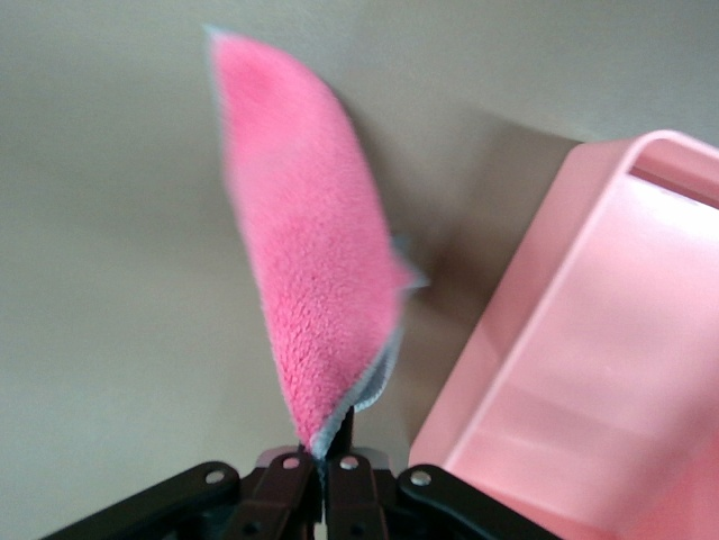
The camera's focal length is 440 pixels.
**From the camera's point of view, which is nearer: the point at (398, 340) or the cloth?**
The cloth is closer to the camera.

**The point at (607, 51) is how far from the camera? (in centimeters)**
The point at (607, 51) sits about 27.8 centimeters away.

**What's the camera depth reading for the bin seen at (562, 338)? (in centimeters)**
About 34.3 centimeters.

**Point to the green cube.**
I can't find the green cube in this picture.

